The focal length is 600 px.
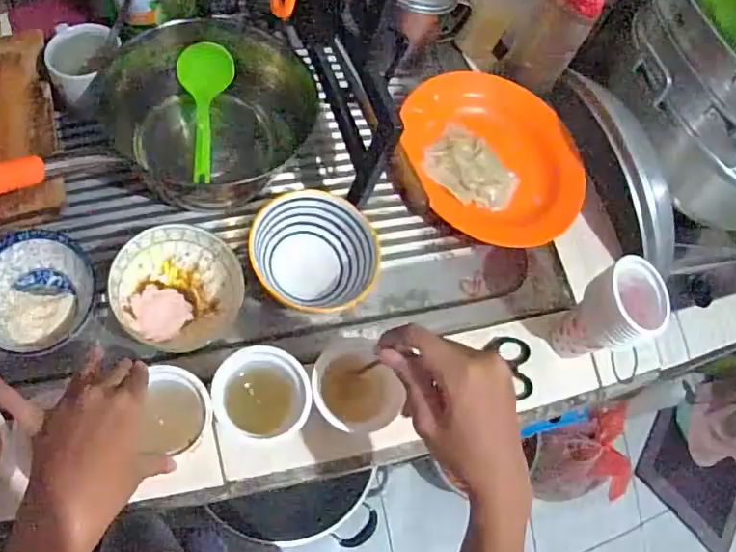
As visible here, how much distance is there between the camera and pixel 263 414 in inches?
17.28

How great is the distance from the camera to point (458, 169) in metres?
0.645

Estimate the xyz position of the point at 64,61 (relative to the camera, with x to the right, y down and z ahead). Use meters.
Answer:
(-0.284, -0.222, 0.506)

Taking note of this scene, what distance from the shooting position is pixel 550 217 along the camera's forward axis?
648 millimetres

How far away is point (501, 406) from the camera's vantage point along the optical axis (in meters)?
0.343

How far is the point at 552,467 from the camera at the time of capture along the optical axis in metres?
1.404

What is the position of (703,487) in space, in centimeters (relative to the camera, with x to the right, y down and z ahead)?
(112.2, 60.0, 159.0)

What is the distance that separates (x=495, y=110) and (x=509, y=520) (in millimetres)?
463

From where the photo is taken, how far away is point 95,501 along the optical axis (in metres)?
0.270

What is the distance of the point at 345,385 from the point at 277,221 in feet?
0.525

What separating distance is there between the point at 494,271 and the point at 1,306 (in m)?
0.481

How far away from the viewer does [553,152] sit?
665 mm

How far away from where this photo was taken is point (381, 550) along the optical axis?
1295mm

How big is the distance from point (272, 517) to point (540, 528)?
2.393 feet

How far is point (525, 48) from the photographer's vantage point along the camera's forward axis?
71.6cm

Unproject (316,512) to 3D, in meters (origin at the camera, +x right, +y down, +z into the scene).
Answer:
(-0.089, 0.485, 1.161)
